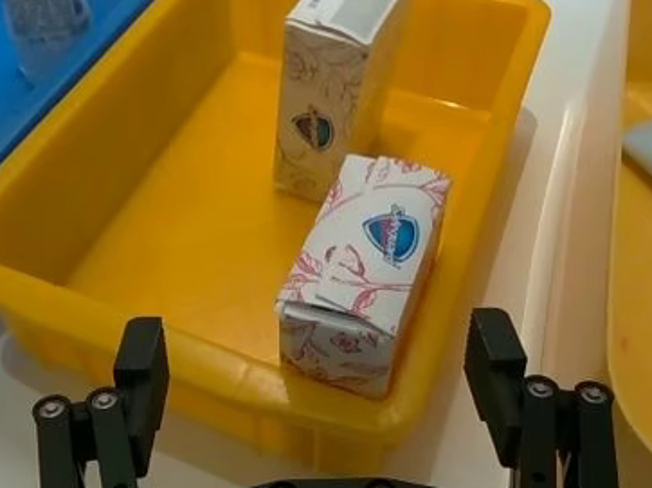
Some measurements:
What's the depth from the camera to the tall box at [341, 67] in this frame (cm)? Measured from the camera, the tall box at [341, 67] is 27.2 cm away.
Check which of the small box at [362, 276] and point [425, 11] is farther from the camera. When the small box at [362, 276] and point [425, 11] are compared by camera distance, the farther is point [425, 11].
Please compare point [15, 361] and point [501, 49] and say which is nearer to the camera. In the comparison between point [15, 361] and point [501, 49], the closer to the camera is point [15, 361].
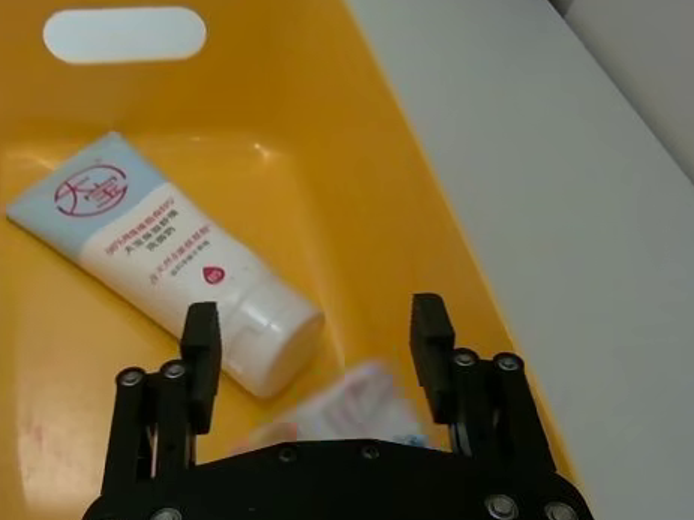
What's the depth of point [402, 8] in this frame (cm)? Measured from the camera, point [402, 8] is 46.9 cm away.
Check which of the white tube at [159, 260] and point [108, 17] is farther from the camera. When the white tube at [159, 260] and point [108, 17] are compared by camera distance, the farther is point [108, 17].
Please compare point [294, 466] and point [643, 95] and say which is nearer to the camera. In the comparison between point [294, 466] and point [643, 95], the closer to the camera is point [294, 466].
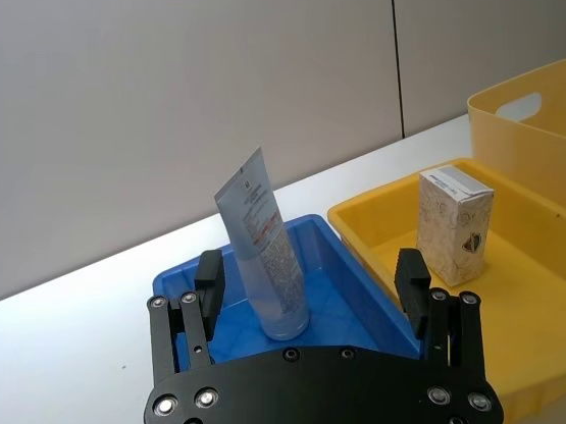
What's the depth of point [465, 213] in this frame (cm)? Measured from the camera, point [465, 213] is 33.8 cm away.
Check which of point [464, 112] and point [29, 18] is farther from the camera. When point [464, 112] and point [29, 18] are compared by camera distance, the farther is point [464, 112].
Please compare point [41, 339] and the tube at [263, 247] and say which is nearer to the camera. In the comparison between point [41, 339] and the tube at [263, 247], the closer to the camera is the tube at [263, 247].
